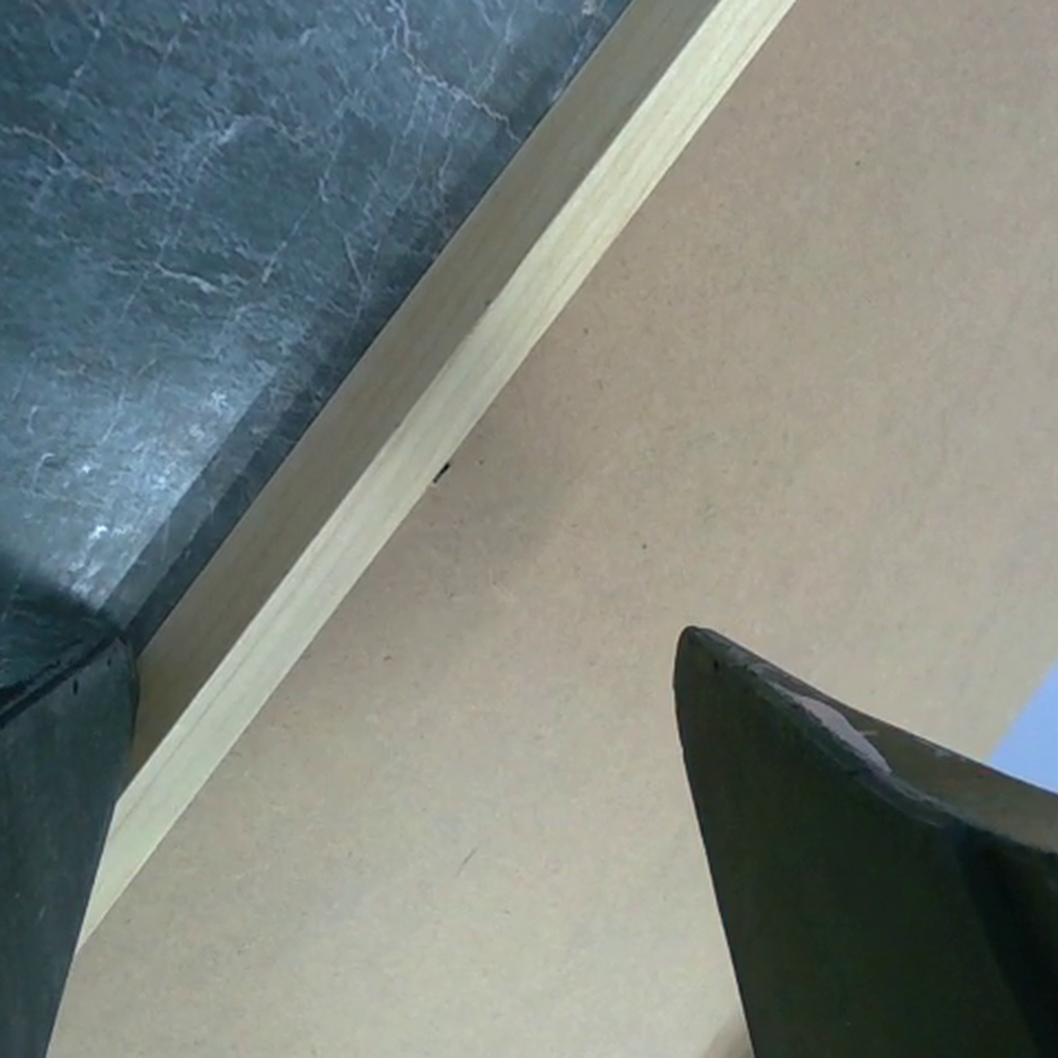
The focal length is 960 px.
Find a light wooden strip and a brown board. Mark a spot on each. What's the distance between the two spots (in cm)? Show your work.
Light wooden strip: pixel (596, 155), depth: about 14.5 cm
Brown board: pixel (816, 450), depth: about 23.0 cm
Gap across the image: about 8.0 cm
Depth gap = 23.0 - 14.5 = 8.5 cm
Distance = sqrt(gap across the image^2 + depth gap^2) = sqrt(8.0^2 + 8.5^2) = 11.7 cm
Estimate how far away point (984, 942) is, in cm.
6.8
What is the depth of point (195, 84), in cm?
11.2
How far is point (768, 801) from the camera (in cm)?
10.9
